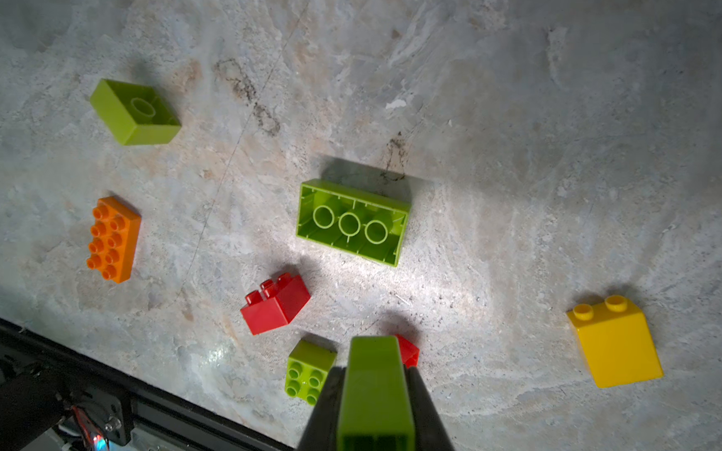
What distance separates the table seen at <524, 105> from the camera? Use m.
0.14 m.

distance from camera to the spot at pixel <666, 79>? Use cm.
13 cm.

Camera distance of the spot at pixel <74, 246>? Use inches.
10 in.

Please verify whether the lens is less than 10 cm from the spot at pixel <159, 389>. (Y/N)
N.

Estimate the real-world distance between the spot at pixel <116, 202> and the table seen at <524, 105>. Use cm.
30 cm.

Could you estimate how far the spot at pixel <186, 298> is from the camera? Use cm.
24 cm.

